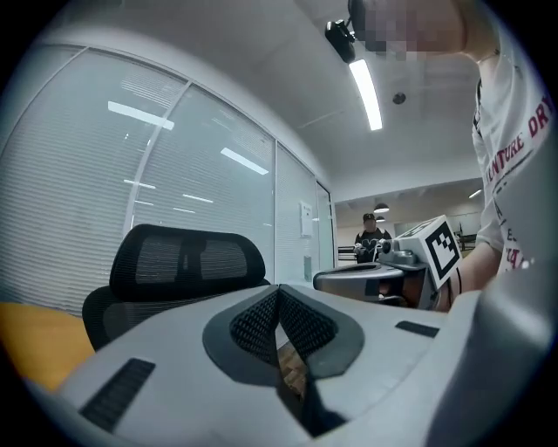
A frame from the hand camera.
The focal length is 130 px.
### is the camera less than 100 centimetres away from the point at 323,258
No.

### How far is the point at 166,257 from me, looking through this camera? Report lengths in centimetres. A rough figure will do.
24 centimetres.

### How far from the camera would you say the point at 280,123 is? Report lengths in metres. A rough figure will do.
1.60 metres.

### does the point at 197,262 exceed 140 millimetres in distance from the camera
Yes.

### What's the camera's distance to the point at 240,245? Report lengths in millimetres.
364 millimetres.

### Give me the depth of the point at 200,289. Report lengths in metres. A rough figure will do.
0.28 metres.

